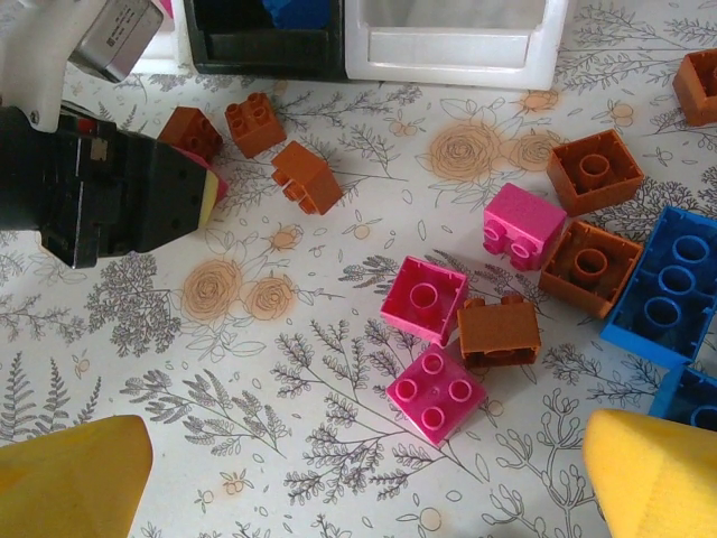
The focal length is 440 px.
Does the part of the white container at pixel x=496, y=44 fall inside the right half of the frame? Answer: Yes.
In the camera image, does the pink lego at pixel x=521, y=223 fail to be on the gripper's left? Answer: Yes.
